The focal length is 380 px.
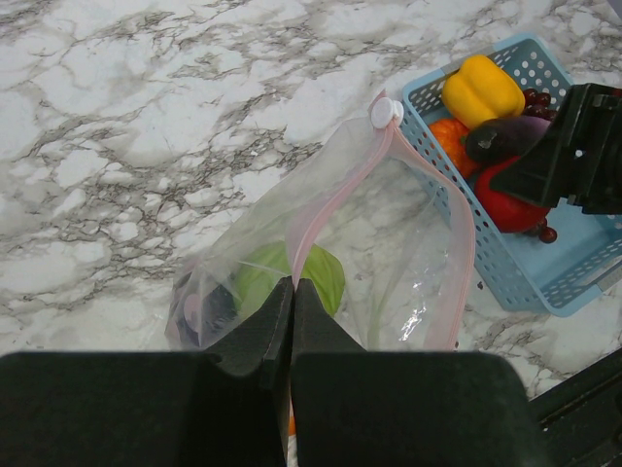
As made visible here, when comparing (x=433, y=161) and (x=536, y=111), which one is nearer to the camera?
(x=433, y=161)

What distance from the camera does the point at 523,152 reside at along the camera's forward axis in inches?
15.54

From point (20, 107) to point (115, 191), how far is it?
158mm

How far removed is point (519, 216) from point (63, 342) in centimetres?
48.7

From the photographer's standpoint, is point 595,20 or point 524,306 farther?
point 595,20

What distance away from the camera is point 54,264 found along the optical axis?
0.407 m

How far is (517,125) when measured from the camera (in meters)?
0.394

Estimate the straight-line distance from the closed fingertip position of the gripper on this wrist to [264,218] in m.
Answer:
0.288

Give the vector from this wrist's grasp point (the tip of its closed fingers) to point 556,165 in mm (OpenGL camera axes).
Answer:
(209, 79, -165)

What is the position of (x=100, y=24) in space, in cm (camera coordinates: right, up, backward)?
(-27.9, 27.8, -49.2)

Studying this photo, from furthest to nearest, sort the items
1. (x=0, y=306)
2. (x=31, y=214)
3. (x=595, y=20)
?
1. (x=595, y=20)
2. (x=31, y=214)
3. (x=0, y=306)

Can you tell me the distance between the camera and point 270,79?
50.2cm

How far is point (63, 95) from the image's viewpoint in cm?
45.9

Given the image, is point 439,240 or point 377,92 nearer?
point 439,240

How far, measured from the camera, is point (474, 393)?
0.031m

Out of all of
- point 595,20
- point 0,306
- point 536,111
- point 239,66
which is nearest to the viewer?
point 0,306

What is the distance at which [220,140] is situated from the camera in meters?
0.470

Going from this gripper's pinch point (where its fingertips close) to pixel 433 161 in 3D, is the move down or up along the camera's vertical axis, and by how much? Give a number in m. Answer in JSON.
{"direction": "up", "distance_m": 0.106}

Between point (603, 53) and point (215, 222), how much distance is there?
0.645 meters

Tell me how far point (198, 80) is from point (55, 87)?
0.560 ft

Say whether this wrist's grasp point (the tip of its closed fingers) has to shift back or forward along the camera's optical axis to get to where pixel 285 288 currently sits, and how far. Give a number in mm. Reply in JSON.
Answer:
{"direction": "back", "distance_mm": 21}

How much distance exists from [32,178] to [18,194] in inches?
0.87

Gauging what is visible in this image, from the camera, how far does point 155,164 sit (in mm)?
451

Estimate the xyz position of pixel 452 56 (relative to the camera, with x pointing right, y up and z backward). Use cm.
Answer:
(20.2, 26.4, -55.1)

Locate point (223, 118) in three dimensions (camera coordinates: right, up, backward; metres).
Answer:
(-0.115, 0.151, -0.478)

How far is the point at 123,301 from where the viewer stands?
1.335ft

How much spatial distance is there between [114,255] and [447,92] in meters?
0.421
